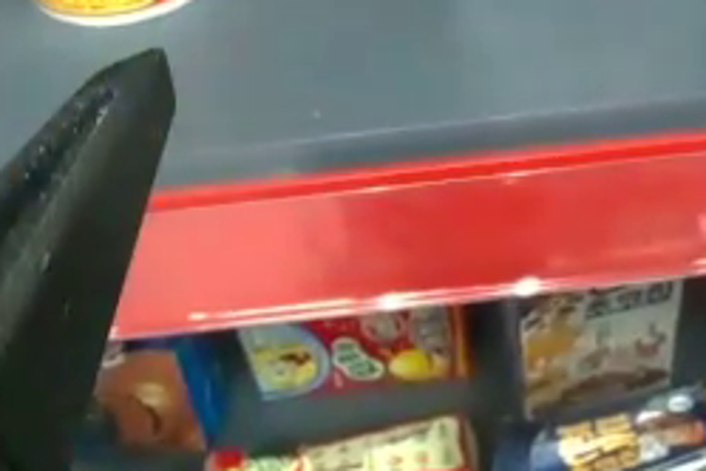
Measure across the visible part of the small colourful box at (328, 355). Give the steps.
Real size ≈ 13.9 cm
Edge pixels: (250, 364), (465, 341)
Size in the image = √((465 − 250)² + (364 − 341)²) = 216 px
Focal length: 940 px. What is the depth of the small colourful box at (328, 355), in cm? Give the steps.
Distance = focal length × real size ÷ size in the image = 940 × 13.9 ÷ 216 = 60.5 cm
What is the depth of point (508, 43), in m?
0.276
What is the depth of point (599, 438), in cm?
45.9
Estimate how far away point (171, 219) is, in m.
0.244
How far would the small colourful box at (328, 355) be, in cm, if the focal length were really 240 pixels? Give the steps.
Distance = focal length × real size ÷ size in the image = 240 × 13.9 ÷ 216 = 15.4 cm
